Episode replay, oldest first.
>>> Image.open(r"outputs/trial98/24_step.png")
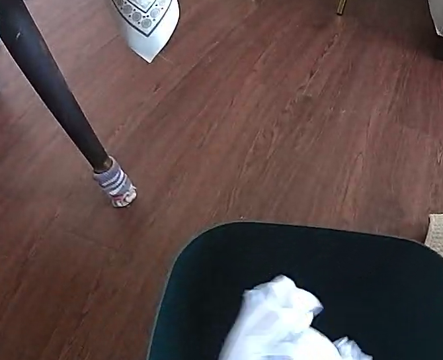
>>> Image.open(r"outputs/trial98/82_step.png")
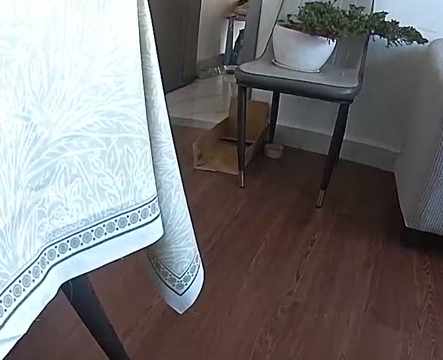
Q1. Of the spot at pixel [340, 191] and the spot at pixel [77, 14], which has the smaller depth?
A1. the spot at pixel [77, 14]

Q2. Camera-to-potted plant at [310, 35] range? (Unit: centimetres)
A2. about 127.2 centimeters

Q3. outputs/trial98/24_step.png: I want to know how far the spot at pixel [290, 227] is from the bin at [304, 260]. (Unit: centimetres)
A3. about 4.6 centimeters

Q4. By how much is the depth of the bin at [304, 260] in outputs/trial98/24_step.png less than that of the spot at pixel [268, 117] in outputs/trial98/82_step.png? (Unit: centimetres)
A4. 146.9 centimeters

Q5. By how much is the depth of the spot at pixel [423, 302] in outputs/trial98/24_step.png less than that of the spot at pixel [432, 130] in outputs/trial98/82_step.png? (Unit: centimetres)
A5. 69.2 centimeters

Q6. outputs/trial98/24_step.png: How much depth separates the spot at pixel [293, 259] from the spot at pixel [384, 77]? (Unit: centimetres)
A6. about 60.8 centimeters

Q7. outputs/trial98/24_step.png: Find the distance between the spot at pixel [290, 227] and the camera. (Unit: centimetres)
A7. about 29.5 centimeters

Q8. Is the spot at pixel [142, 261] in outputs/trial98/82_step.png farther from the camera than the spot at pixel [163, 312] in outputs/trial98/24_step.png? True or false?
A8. true

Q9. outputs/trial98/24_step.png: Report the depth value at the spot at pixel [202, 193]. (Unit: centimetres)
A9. about 69.8 centimeters

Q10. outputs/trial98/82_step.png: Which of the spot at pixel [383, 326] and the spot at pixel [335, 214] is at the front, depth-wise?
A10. the spot at pixel [383, 326]

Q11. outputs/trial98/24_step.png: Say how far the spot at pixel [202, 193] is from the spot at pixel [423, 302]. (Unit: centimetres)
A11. about 45.4 centimeters

